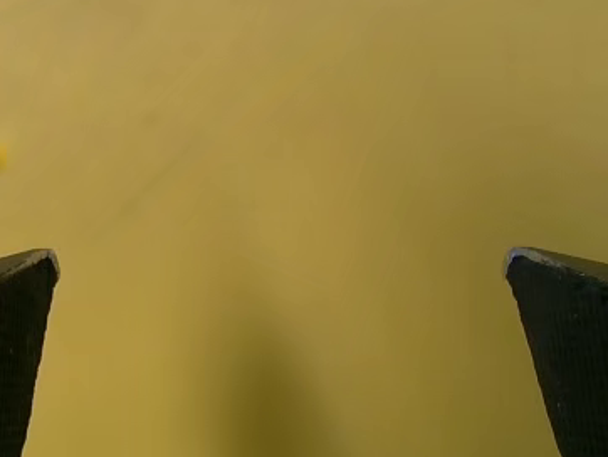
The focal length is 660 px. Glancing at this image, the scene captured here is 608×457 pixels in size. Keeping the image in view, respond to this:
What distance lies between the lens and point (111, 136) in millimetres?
226

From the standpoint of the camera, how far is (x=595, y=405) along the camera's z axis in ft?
0.274

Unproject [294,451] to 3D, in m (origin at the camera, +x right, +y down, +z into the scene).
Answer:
(-0.002, 0.047, 0.141)

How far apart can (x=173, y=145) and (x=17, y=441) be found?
146mm

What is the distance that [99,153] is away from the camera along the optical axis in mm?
221

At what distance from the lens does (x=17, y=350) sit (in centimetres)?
8.1

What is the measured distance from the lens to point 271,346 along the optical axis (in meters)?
0.158

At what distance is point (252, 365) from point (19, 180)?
122 millimetres

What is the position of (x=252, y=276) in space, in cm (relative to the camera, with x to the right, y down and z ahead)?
(-1.4, 1.2, 17.2)

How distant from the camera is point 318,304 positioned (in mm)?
163

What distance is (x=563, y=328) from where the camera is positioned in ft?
0.296

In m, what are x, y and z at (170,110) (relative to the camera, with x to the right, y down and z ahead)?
(-0.047, -0.042, 0.228)

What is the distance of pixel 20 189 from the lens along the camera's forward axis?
0.720 feet

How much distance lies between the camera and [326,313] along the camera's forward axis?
6.31 inches
